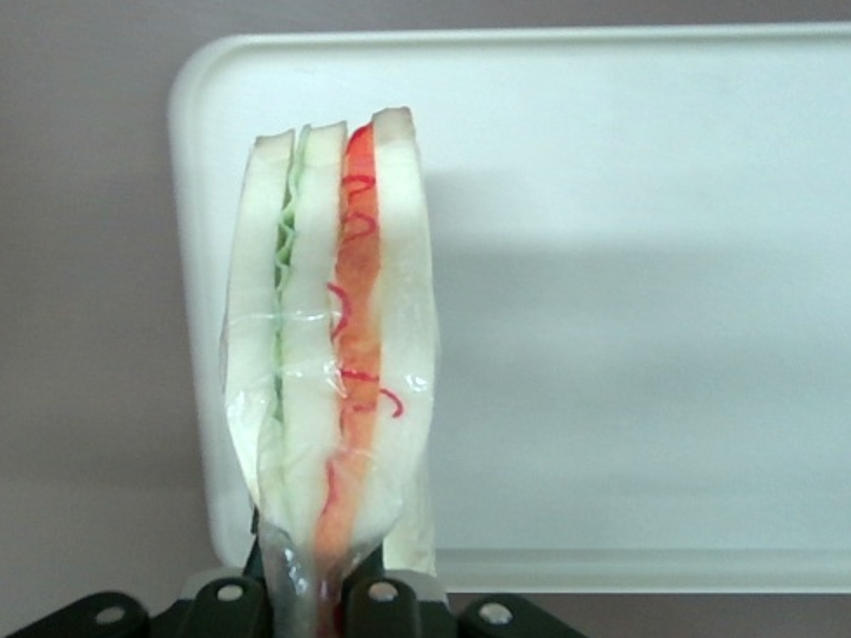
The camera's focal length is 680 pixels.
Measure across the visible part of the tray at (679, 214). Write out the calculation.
Real span: about 27.0 cm
Edges: (549, 30), (549, 590)
Apparent span = 590 - 30 = 560 px
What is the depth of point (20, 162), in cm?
30.1
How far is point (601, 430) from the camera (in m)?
0.326
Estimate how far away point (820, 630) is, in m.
0.354
